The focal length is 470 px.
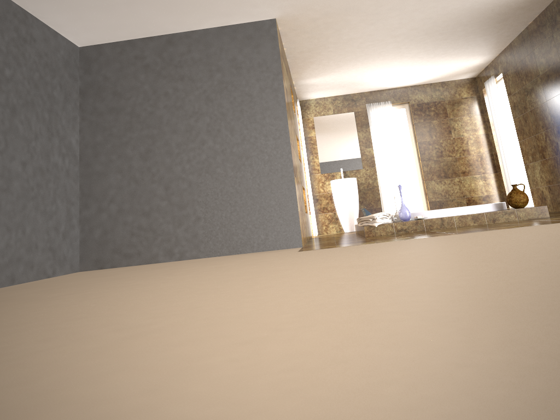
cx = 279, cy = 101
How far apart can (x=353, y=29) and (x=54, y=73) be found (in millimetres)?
3471

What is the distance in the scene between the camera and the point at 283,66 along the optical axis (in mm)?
5606

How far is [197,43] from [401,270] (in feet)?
13.1

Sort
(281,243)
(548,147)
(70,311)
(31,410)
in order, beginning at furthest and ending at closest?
1. (548,147)
2. (281,243)
3. (70,311)
4. (31,410)

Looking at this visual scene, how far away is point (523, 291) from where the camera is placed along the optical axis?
1198 mm

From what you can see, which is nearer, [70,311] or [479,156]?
[70,311]

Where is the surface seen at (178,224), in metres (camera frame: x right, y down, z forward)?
(-1.05, 1.28, 4.91)

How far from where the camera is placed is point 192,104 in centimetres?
521

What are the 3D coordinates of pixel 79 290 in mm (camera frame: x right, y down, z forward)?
(-1157, 1087, 2721)

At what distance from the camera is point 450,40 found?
22.1 feet

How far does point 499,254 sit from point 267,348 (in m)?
1.55

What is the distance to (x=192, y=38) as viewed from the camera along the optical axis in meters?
5.41

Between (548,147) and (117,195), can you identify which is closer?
(117,195)

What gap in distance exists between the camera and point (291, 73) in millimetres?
7352

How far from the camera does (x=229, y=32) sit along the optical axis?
538 centimetres

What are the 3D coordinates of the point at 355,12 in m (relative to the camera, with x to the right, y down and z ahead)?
(0.87, -1.02, 5.46)

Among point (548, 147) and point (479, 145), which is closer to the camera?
point (548, 147)

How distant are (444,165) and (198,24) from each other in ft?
17.7

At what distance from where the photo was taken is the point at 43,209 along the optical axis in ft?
14.5

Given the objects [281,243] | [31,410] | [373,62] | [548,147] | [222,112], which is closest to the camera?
[31,410]

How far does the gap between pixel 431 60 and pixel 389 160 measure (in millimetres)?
2068

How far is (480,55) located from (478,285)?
684 centimetres

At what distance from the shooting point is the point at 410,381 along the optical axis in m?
0.65
